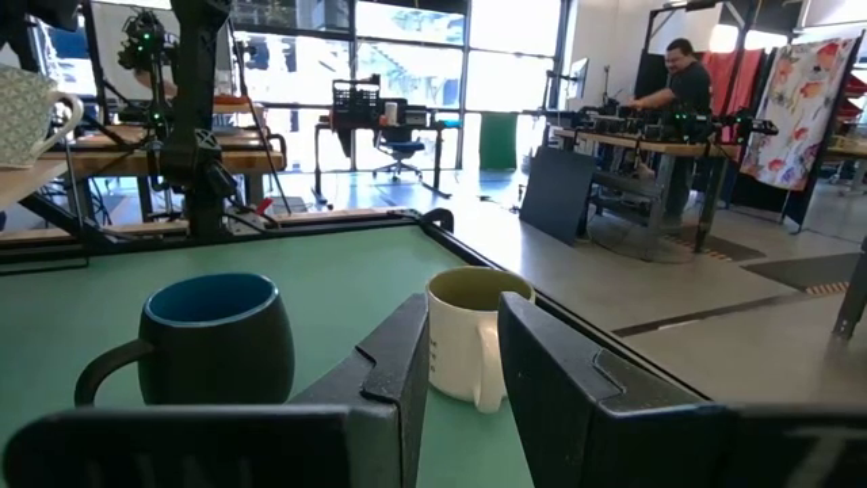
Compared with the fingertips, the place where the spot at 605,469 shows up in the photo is lower.
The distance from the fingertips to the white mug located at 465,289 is 30.6 cm.
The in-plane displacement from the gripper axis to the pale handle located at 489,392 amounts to 3.5 cm to the right and 17.5 cm down.
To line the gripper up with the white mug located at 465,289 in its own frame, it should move 2.1 cm to the right and 12.8 cm down.
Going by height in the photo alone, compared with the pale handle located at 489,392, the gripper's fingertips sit higher.
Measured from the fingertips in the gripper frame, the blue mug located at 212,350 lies 13.7 cm to the left, 9.0 cm down and 11.9 cm forward.
